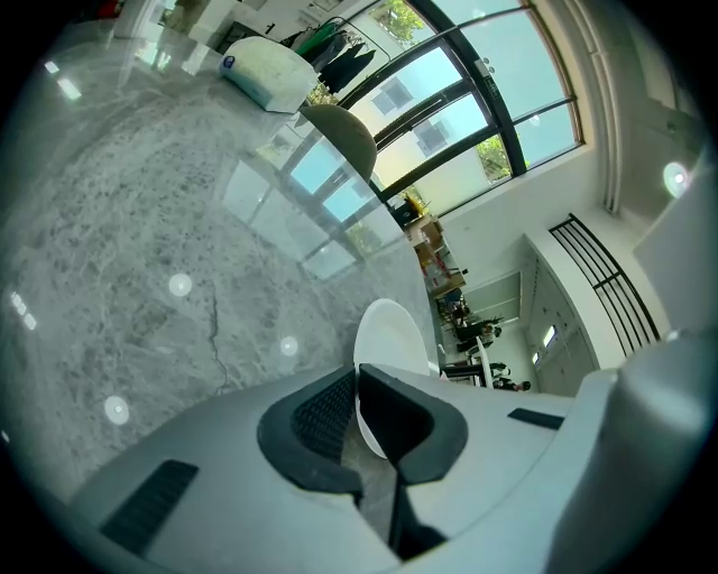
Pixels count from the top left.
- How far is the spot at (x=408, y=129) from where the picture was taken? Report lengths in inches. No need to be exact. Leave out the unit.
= 77
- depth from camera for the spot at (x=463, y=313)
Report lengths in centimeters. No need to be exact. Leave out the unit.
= 432
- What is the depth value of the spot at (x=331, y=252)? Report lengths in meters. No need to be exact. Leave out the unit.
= 0.16
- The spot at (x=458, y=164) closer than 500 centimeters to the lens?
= Yes.
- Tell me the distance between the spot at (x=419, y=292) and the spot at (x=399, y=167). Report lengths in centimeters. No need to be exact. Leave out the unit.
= 295
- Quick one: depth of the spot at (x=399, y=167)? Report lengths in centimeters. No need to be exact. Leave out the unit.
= 246
